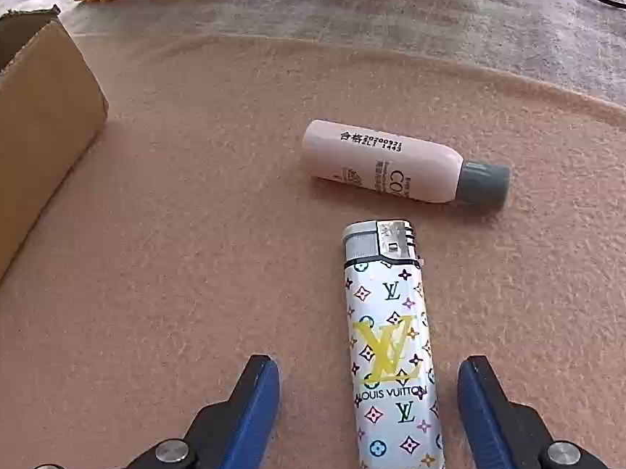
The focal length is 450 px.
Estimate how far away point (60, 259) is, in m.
0.16
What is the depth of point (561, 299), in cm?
13.5
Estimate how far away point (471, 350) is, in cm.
13.0
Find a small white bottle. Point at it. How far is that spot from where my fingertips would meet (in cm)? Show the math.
Where the fingertips would meet: pixel (370, 374), depth ≈ 12.9 cm
Small white bottle: pixel (346, 154), depth ≈ 14.7 cm
Forward = object depth - fingertip depth = 14.7 - 12.9 = 1.8 cm
Right of the fingertips ≈ -0.8 cm
Down from the fingertips ≈ -6.9 cm
Distance = √(forward² + right² + down²) = √(1.8² + (-0.8)² + (-6.9)²) = 7.2 cm
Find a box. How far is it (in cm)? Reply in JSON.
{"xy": [7, 82], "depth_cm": 12.3}
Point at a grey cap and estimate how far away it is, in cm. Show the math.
Location: (482, 183)
Edge pixels: (458, 180), (508, 189)
Size in the image = √((508 - 458)² + (189 - 180)²) = 51 px
Physical size ≈ 1.7 cm
Depth = focal length × physical size / size in the image = 450 × 1.7 / 51 = 15.0 cm
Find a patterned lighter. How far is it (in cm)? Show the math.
Location: (394, 383)
Edge pixels: (350, 359), (430, 351)
Size in the image = √((430 - 350)² + (359 - 351)²) = 80 px
Physical size ≈ 2.2 cm
Depth = focal length × physical size / size in the image = 450 × 2.2 / 80 = 12.4 cm
